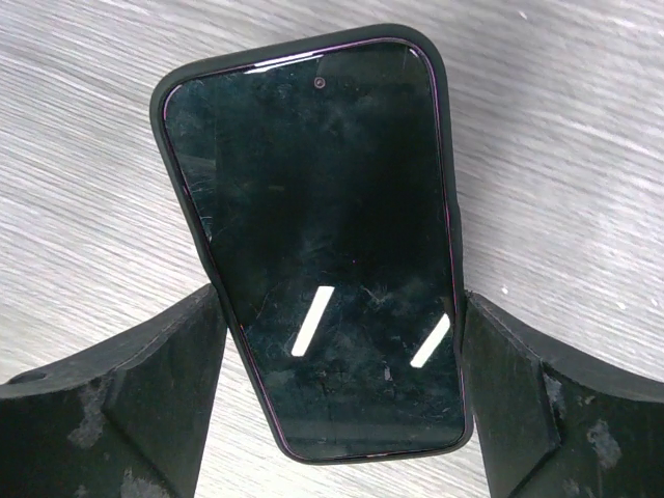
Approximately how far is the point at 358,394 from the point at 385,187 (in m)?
0.07

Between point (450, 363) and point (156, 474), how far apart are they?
0.09m

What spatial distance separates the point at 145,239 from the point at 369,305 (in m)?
0.12

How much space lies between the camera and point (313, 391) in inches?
5.92

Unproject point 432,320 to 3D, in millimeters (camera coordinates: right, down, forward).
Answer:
(30, 21, 134)

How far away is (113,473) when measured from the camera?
3.03 inches

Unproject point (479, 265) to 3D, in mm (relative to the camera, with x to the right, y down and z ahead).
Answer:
(60, 7, 179)

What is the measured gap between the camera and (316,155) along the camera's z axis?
4.58 inches

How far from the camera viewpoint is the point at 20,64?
0.20 m

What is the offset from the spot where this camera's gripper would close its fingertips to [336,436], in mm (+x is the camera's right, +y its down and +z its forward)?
(-2, 49, 9)

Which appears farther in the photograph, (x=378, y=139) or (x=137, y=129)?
(x=137, y=129)

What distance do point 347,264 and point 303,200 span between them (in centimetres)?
2.2

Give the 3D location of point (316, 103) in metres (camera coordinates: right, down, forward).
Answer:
(-0.004, -0.036, 0.111)

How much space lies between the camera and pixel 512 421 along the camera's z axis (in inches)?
3.79

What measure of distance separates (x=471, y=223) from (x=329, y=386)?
0.274 feet

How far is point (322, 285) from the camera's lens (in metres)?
0.13

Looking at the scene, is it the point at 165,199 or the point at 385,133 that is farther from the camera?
the point at 165,199

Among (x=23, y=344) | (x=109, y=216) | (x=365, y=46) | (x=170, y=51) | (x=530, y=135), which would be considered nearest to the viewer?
(x=365, y=46)

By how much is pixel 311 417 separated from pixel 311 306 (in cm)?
4.5

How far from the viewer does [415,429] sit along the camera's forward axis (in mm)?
152

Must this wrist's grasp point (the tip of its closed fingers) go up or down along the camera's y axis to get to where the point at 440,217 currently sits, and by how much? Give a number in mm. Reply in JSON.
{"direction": "up", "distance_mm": 26}

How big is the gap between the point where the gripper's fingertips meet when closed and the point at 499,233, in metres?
0.07

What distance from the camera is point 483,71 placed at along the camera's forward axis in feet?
0.53

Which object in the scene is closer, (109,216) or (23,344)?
(109,216)

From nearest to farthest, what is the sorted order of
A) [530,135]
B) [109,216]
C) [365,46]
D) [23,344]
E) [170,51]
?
[365,46] → [530,135] → [170,51] → [109,216] → [23,344]

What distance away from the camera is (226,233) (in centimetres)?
12.9

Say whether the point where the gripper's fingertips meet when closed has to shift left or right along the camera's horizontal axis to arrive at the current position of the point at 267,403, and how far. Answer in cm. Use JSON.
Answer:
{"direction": "left", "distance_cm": 2.6}
